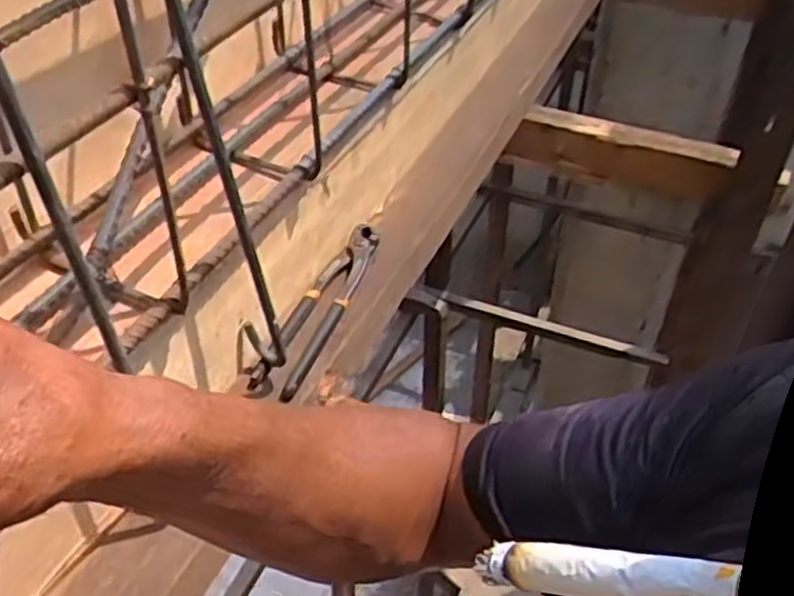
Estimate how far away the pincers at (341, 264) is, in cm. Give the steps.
Edges: (378, 235), (255, 395)
Real size ≈ 18.3 cm
Size in pixels = √((378 - 255)² + (395 - 235)²) = 202 px
Focal length ≈ 800 px
Distance from the camera = focal length · real size / size in pixels = 800 · 18.3 / 202 = 72.5 cm
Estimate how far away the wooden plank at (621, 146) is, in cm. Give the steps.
Edges: (516, 130), (730, 177)
Real size ≈ 30.9 cm
Size in pixels = √((730 - 516)² + (177 - 130)²) = 219 px
Distance from the camera = focal length · real size / size in pixels = 800 · 30.9 / 219 = 112.9 cm
